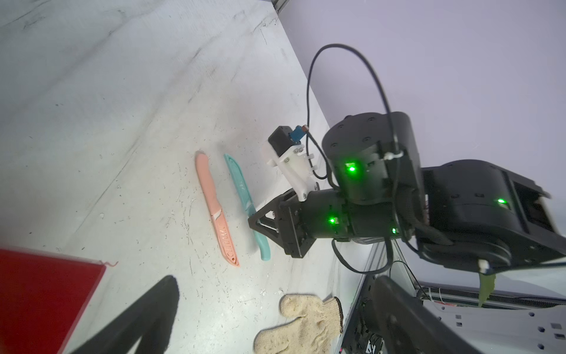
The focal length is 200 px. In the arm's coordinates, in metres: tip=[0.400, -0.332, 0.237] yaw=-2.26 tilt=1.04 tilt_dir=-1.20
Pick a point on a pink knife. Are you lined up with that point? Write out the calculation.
Pink knife: pixel (205, 177)
Where the gripper would land if lowered straight down: (168, 270)
Error right in the picture ≈ 0.025 m
Error up in the picture ≈ 0.119 m
Picture right, in the arm's axes = (cos(yaw), sin(yaw)) = (cos(-2.26), sin(-2.26)) = (-0.636, -0.772)
Picture up, in the arm's axes = (-sin(yaw), cos(yaw)) = (0.772, -0.636)
Move = error right × picture right + error up × picture up = 0.025 × (-0.636, -0.772) + 0.119 × (0.772, -0.636) = (0.076, -0.095) m
New position = tip + move = (0.400, -0.332) + (0.076, -0.095) = (0.476, -0.427) m
Distance to move = √(0.076² + (-0.095)²) = 0.122 m
Lined up (within 0.02 m)? 0.122 ≥ 0.02, so no
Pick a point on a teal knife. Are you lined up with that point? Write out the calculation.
Teal knife: pixel (236, 175)
Where the gripper would land if lowered straight down: (168, 270)
Error right in the picture ≈ 0.079 m
Error up in the picture ≈ 0.138 m
Picture right, in the arm's axes = (cos(yaw), sin(yaw)) = (cos(-2.26), sin(-2.26)) = (-0.636, -0.772)
Picture up, in the arm's axes = (-sin(yaw), cos(yaw)) = (0.772, -0.636)
Move = error right × picture right + error up × picture up = 0.079 × (-0.636, -0.772) + 0.138 × (0.772, -0.636) = (0.056, -0.149) m
New position = tip + move = (0.400, -0.332) + (0.056, -0.149) = (0.456, -0.481) m
Distance to move = √(0.056² + (-0.149)²) = 0.159 m
Lined up (within 0.02 m)? 0.159 ≥ 0.02, so no
